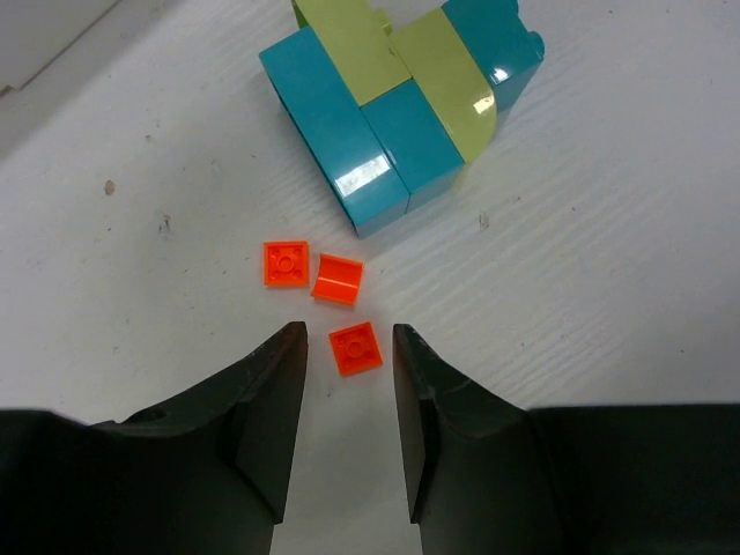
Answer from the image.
The range from the camera to the yellow-green brick at x=435, y=54 is 140 millimeters.
For the yellow-green brick at x=435, y=54, the width is 18 millimeters.
The real-world length of the yellow-green brick at x=435, y=54 comes to approximately 45 millimeters.
